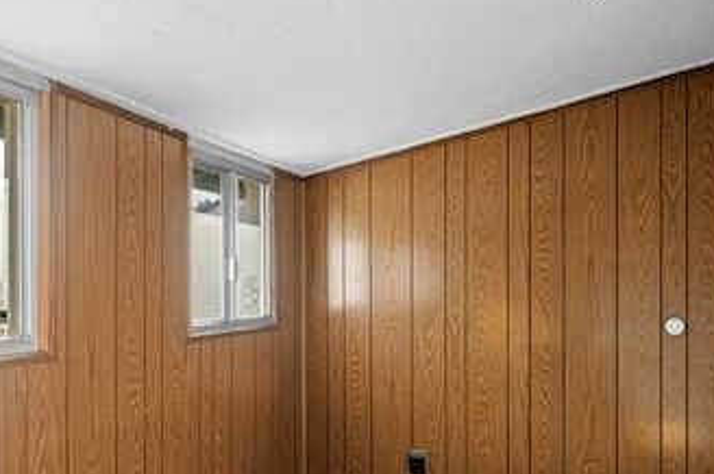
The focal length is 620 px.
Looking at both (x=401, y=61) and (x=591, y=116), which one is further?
(x=591, y=116)

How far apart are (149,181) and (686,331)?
2700mm

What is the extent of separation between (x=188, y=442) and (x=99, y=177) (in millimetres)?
1292

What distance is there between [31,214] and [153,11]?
813 mm

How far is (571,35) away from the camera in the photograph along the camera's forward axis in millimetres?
2537

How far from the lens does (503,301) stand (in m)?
3.60

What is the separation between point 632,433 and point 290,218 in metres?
2.28

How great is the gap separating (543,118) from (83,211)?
2.49 metres

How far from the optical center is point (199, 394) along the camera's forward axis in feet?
9.42

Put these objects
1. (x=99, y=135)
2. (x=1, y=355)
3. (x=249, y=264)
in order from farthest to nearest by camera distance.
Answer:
(x=249, y=264) > (x=99, y=135) > (x=1, y=355)

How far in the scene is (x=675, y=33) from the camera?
109 inches

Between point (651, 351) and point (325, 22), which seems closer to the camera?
point (325, 22)

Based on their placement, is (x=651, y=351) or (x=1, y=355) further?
(x=651, y=351)

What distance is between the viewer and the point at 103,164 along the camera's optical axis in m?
2.33

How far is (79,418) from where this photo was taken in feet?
6.98

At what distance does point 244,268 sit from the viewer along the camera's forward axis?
11.9 ft

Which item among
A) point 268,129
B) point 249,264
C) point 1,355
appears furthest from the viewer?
point 249,264

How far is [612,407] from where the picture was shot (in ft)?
11.0

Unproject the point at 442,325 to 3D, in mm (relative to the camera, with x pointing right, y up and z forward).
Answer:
(492, -530, 3719)

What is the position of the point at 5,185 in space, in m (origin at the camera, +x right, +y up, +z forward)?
(-1.20, 0.17, 2.00)

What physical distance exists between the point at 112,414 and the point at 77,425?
19 centimetres

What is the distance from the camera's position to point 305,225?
4155 mm

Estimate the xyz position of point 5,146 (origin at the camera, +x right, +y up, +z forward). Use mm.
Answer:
(-1200, 307, 2012)
